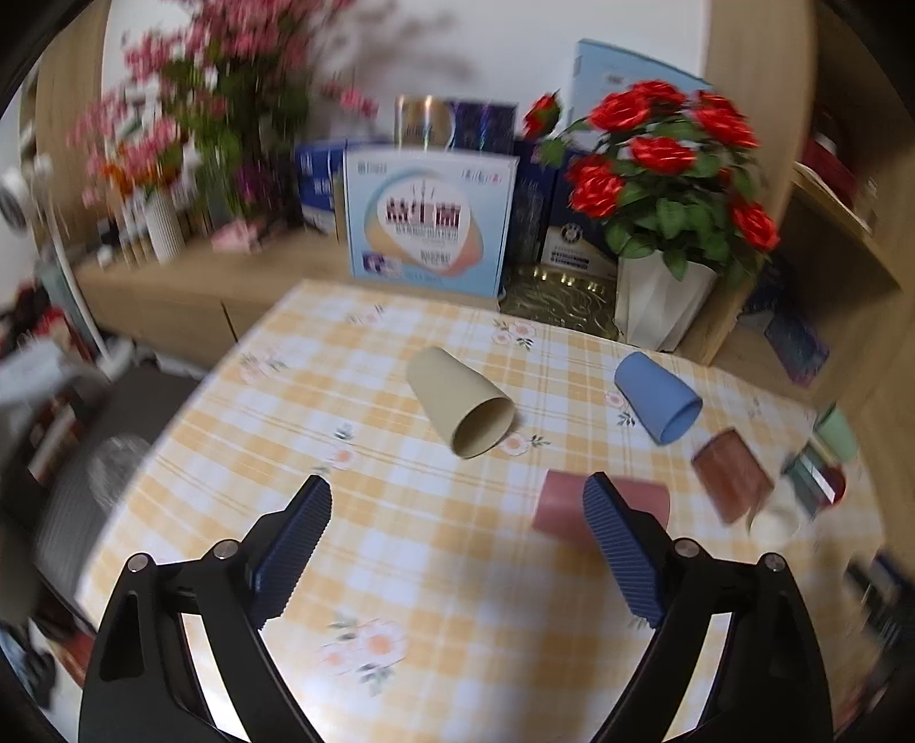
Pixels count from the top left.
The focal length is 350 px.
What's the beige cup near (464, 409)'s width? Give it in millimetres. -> 64
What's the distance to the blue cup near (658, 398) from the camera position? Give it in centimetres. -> 34.0
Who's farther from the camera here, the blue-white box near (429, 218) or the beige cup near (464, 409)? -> blue-white box
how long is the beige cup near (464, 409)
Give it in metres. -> 0.126
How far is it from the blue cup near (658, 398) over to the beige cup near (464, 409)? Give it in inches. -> 8.7
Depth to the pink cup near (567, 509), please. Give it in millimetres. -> 248
